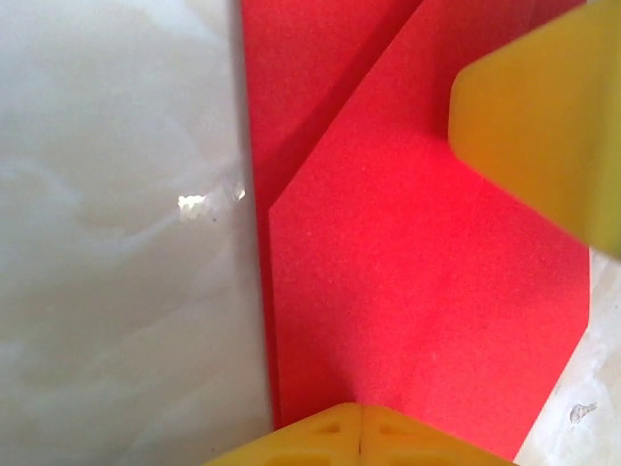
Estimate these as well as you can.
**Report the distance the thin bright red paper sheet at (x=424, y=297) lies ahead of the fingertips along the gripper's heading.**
Roughly 0.018 metres ahead of the tips.

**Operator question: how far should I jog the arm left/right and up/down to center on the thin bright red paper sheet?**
Slide 0.014 metres to the right and 0.021 metres up.

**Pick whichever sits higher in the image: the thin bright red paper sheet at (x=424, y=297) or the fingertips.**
In the image, the thin bright red paper sheet at (x=424, y=297) appears higher than the fingertips.

